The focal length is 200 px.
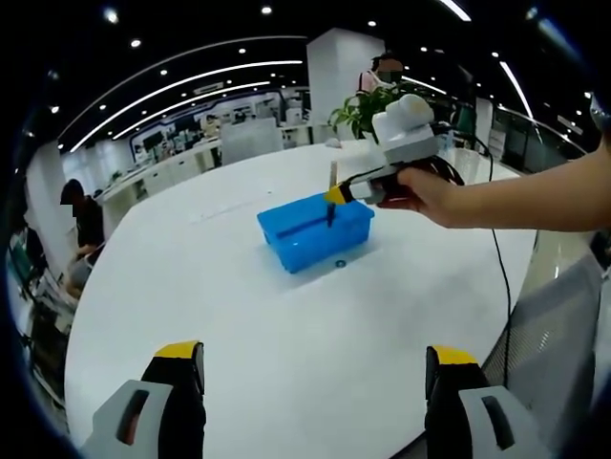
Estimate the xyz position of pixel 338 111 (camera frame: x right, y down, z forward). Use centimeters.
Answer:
(8.5, -50.7, 62.4)

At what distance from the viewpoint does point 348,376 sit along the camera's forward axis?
0.176 metres

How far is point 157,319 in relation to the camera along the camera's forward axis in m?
0.233

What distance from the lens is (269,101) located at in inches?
164.17

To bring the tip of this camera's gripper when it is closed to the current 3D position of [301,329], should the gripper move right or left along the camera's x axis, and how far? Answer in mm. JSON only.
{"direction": "left", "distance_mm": 21}

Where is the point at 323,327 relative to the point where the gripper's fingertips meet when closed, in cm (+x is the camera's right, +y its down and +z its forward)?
(0.6, 3.7, 11.1)

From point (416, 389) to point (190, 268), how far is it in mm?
397

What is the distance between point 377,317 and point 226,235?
0.332 metres

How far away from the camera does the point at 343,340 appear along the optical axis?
0.210 meters

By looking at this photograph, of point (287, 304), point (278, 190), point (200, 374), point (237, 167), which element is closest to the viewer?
point (200, 374)

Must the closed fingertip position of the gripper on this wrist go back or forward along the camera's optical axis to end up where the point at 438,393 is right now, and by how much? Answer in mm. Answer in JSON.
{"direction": "back", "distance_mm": 61}

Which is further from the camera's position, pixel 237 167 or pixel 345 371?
pixel 237 167

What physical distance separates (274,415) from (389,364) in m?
0.132

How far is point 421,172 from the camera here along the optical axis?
191 millimetres

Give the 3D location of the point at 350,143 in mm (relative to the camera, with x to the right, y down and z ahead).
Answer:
(206, -604, 1052)

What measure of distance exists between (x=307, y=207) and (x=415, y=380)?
33.2 centimetres

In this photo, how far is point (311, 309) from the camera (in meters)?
0.248

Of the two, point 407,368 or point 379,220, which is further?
point 379,220

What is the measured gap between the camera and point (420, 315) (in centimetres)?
22.2

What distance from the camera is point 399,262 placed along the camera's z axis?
0.981 feet

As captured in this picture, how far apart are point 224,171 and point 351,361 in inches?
36.15

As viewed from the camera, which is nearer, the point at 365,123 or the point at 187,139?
the point at 365,123

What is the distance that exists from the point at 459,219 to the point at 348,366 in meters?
0.199

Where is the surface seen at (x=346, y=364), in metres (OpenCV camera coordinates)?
(0.032, 0.125, 0.187)

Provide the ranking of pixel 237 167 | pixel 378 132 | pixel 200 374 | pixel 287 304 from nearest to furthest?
1. pixel 200 374
2. pixel 378 132
3. pixel 287 304
4. pixel 237 167

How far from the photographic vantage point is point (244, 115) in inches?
161.71

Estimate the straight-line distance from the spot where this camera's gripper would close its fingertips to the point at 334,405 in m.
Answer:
0.104
